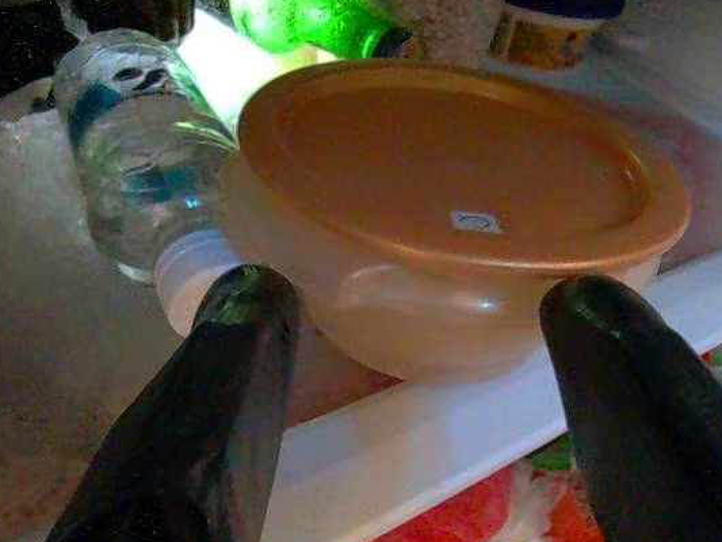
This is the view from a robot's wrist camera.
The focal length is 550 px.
(1) Depth of the orange-lidded tub at (455, 207) from the viewer?
Solution: About 137 mm.
(2) Depth of the point at (426, 95) from the viewer?
Solution: About 200 mm.
(3) Depth of the point at (281, 317) from the viewer?
Solution: About 88 mm.
